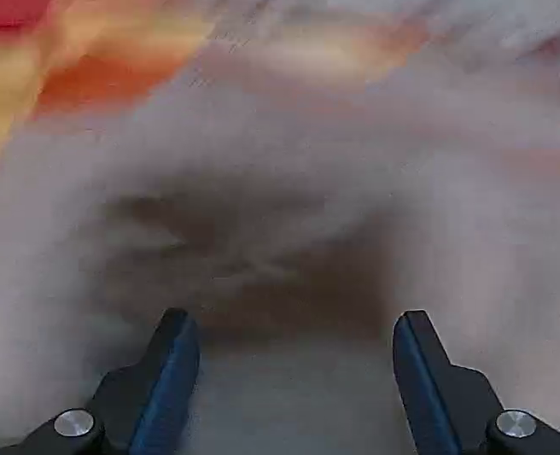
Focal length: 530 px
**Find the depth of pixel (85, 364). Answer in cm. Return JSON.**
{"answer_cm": 13.8}

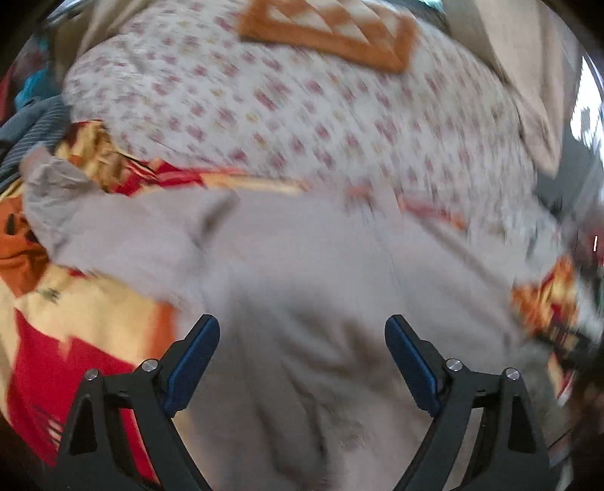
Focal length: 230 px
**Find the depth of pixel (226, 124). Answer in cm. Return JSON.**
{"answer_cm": 38.6}

